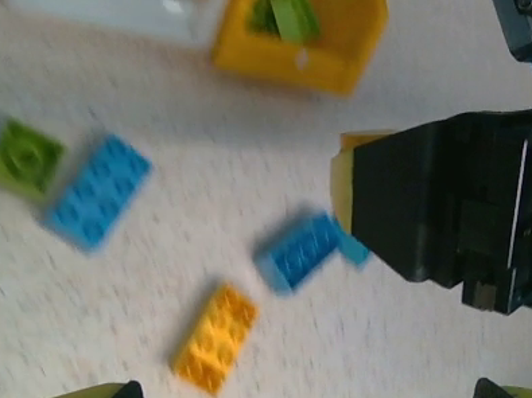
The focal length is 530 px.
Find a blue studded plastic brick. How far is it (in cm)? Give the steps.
Position in the image: (104, 190)
Opposite edges: (67, 238), (131, 147)
Apparent span = √((131 − 67)² + (238 − 147)²) = 111 px
Physical span ≈ 6.4 cm
Depth = focal length × physical span ÷ apparent span = 530 × 6.4 ÷ 111 = 30.6 cm
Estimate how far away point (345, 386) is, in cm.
39.5
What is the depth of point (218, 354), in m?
0.316
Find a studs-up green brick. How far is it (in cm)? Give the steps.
Position in the image: (23, 160)
Opposite edges: (11, 189), (35, 131)
Apparent span = √((35 − 11)² + (189 − 131)²) = 63 px
Physical span ≈ 3.3 cm
Depth = focal length × physical span ÷ apparent span = 530 × 3.3 ÷ 63 = 27.8 cm
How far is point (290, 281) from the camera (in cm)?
36.1
